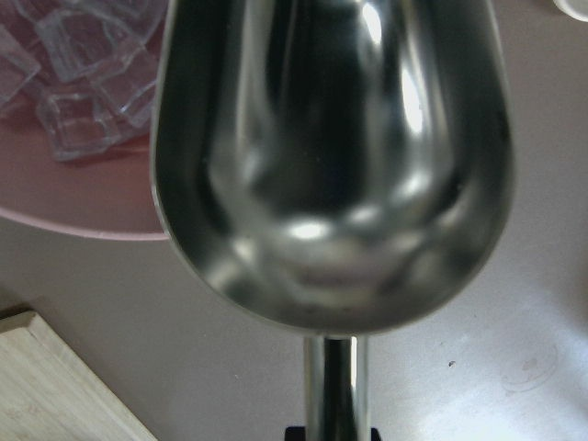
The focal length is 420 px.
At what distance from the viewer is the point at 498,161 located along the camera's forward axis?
11.9 cm

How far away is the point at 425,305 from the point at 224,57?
0.09 metres

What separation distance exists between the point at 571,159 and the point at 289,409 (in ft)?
0.99

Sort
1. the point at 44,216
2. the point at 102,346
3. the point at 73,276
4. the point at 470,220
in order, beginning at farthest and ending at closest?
1. the point at 102,346
2. the point at 73,276
3. the point at 44,216
4. the point at 470,220

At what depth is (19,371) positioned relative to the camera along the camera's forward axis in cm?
28.6

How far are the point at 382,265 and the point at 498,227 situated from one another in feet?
0.11

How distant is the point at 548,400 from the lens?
0.45 metres

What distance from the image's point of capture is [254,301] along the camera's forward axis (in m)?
0.12

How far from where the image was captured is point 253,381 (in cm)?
35.6

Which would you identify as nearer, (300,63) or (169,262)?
(300,63)

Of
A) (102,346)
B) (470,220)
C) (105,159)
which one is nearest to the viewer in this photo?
(470,220)

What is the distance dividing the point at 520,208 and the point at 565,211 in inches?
1.57

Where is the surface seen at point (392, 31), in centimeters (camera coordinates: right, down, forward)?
(3.0, -5.8, 13.1)

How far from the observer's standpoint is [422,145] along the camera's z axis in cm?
13.1

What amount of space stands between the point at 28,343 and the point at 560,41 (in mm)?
374

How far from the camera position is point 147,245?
0.27 m

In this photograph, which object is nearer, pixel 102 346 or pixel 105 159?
pixel 105 159

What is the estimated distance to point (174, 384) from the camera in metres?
0.34

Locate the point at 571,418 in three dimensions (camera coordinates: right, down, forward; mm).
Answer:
(317, 228, 483)

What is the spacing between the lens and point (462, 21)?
0.13 metres

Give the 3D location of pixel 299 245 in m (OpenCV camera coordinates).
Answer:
(0.001, 0.008, 0.129)

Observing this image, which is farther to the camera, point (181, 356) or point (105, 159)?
point (181, 356)

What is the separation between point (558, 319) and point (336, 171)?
34.9cm
